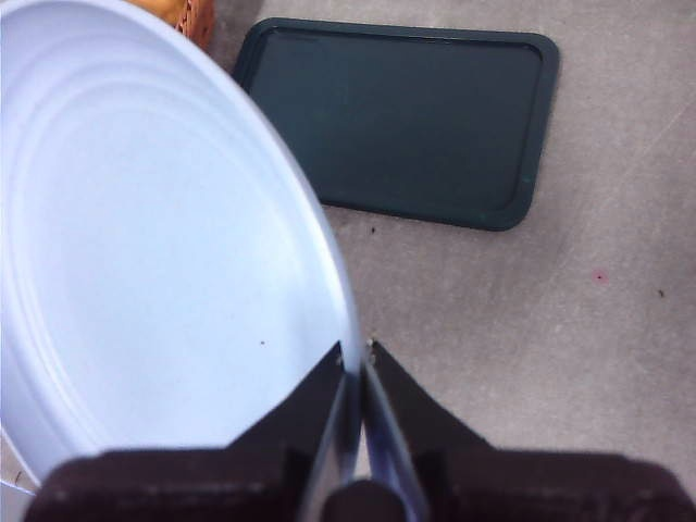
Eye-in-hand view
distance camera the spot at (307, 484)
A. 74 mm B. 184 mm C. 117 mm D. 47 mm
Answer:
A
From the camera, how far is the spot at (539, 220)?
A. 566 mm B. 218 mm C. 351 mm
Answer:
C
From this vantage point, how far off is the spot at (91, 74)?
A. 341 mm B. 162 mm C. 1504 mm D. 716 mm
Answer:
B
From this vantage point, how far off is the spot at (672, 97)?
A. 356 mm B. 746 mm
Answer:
A
